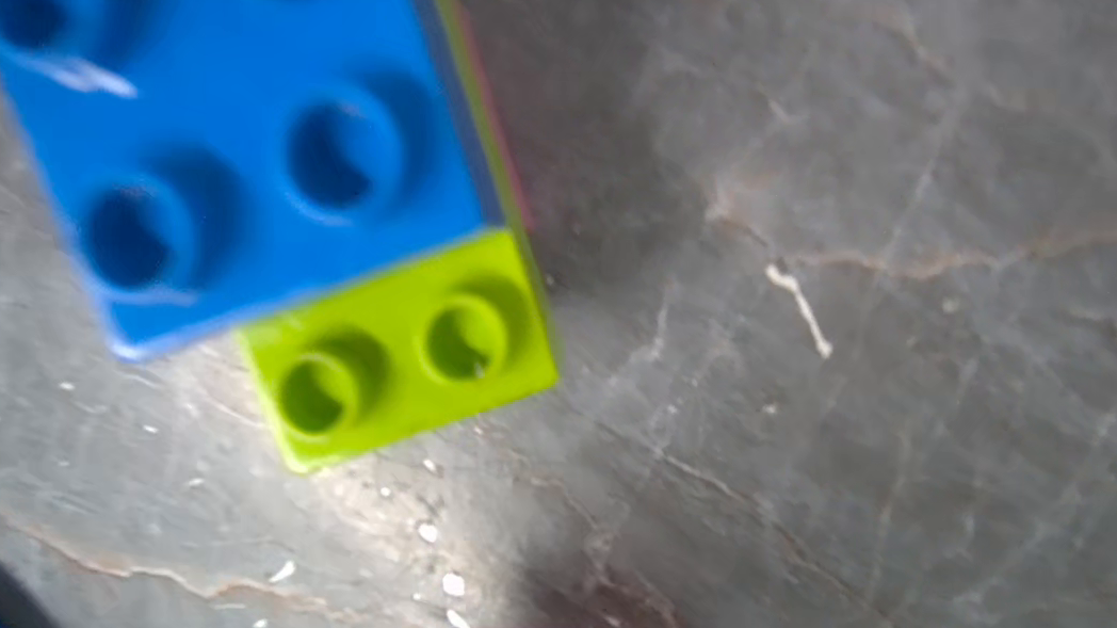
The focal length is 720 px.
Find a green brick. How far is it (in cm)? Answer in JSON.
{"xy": [427, 345], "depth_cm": 7.1}
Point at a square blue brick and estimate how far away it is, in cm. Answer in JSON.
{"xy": [214, 47], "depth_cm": 5.2}
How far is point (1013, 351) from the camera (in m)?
0.106
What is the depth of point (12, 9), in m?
0.051
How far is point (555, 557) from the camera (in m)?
0.118
